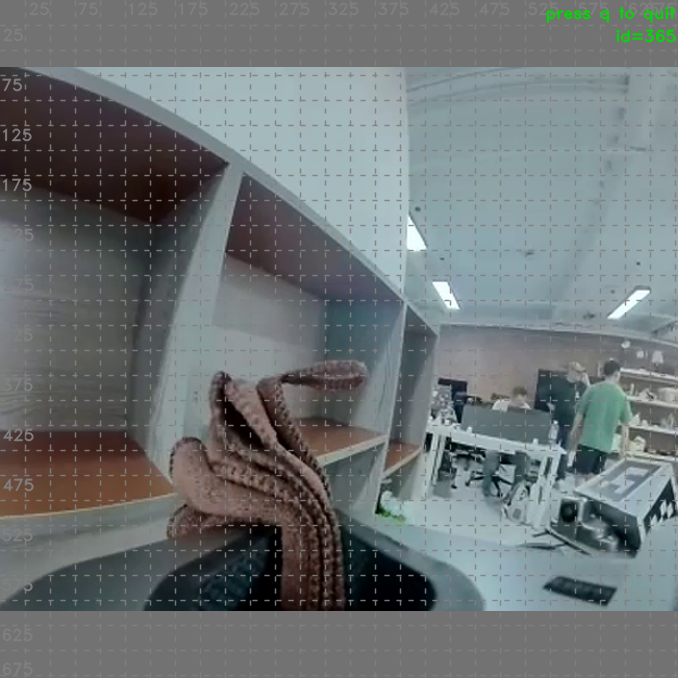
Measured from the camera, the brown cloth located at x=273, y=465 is 0.08 m away.
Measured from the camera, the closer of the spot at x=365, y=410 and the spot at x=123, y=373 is the spot at x=123, y=373.
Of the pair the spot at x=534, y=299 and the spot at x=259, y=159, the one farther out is the spot at x=534, y=299.
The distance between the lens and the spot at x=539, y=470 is 2.16 m.
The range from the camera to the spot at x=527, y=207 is 2.14 m.
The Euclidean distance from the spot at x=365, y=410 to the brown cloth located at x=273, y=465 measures 0.33 m.
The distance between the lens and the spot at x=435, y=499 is 2.35 m.
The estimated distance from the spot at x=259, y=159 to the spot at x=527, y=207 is 2.83 m.
